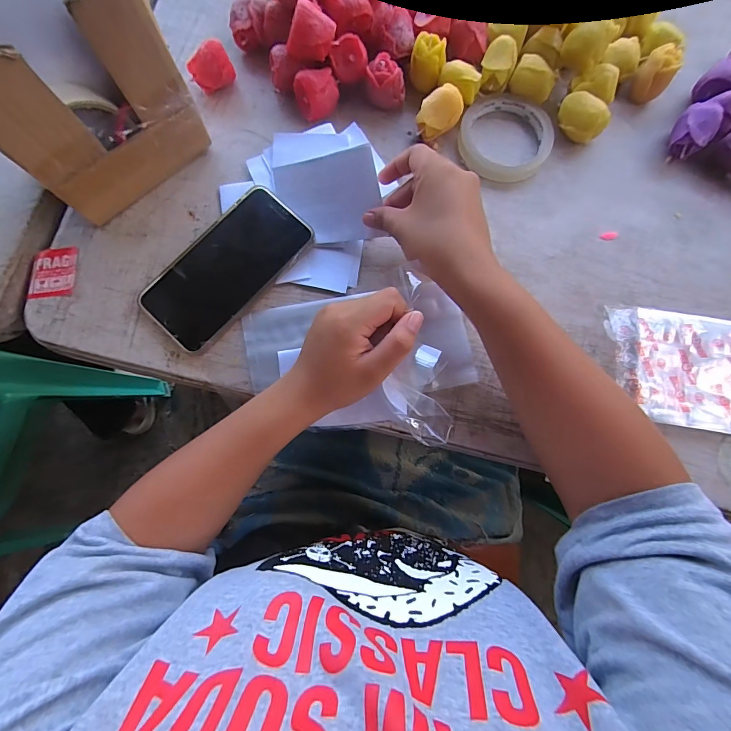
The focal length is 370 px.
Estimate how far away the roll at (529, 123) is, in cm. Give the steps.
Edges: (457, 139), (554, 139)
Actual span ≈ 9.7 cm
Span in pixels = 554 - 457 = 97 px
Distance from the camera = focal length × actual span / span in pixels = 370 × 9.7 / 97 = 37.0 cm
